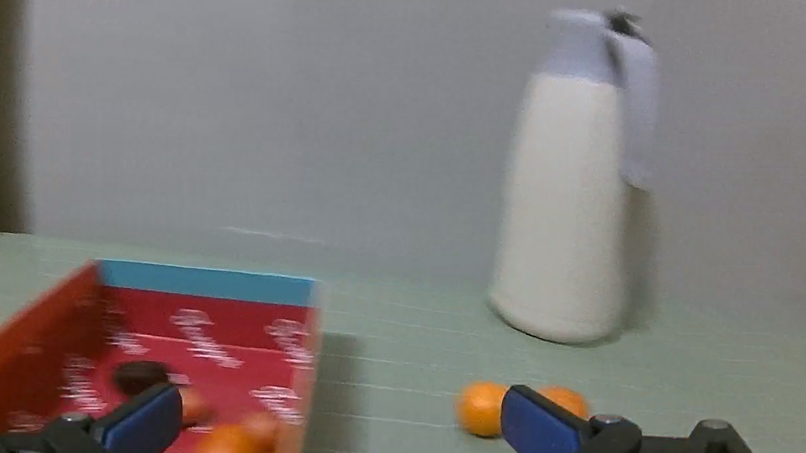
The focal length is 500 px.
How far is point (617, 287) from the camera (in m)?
0.375
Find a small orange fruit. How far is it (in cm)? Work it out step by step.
Pixel: (479, 403)
Opposite edges: (475, 435), (484, 381)
Size in pixels = √((484 - 475)² + (435 - 381)²) = 55 px
Physical size ≈ 3.1 cm
Depth = focal length × physical size / size in pixels = 500 × 3.1 / 55 = 28.2 cm
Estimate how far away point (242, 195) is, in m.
0.543
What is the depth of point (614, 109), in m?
0.313
